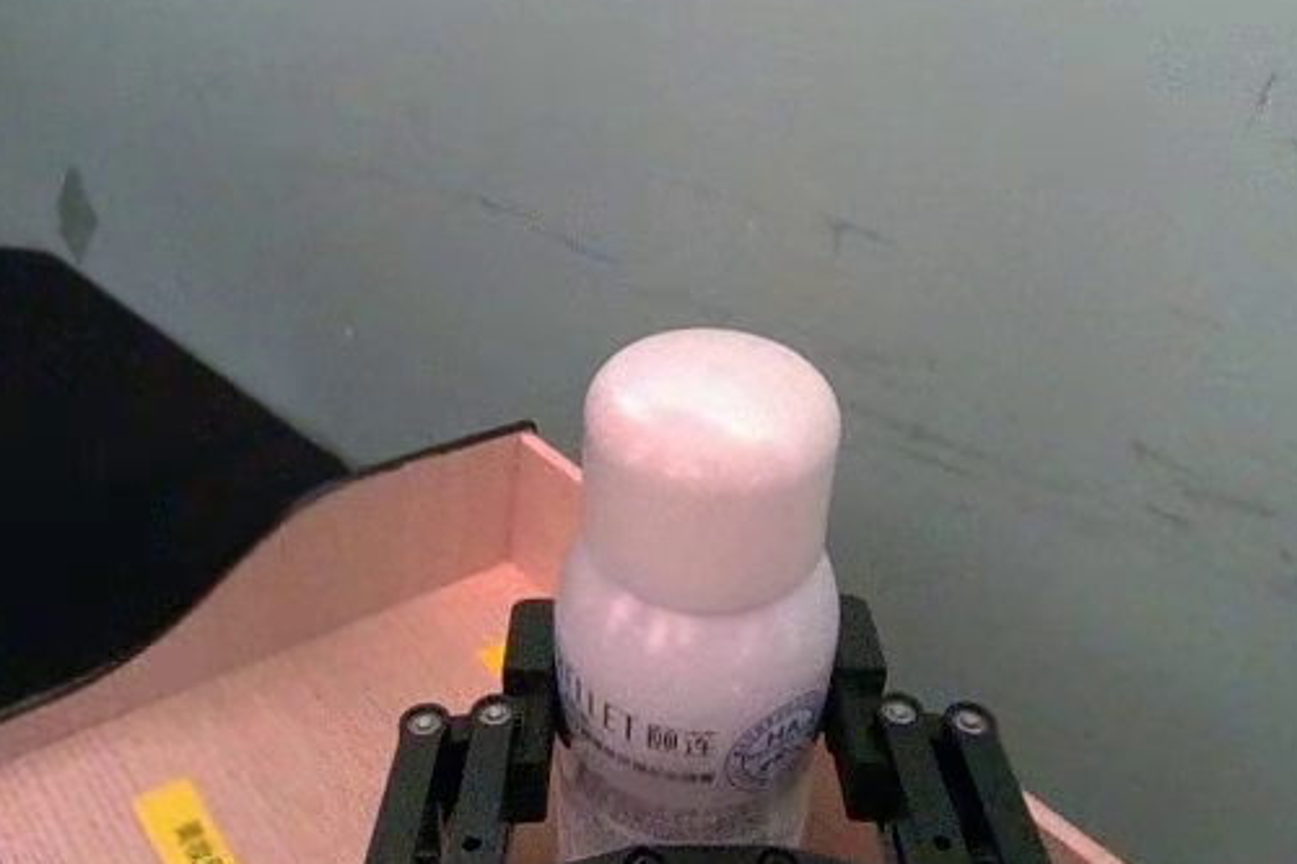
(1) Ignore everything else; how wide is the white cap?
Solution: ~3.2 centimetres.
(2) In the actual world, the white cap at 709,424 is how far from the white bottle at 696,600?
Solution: ~2.4 centimetres.
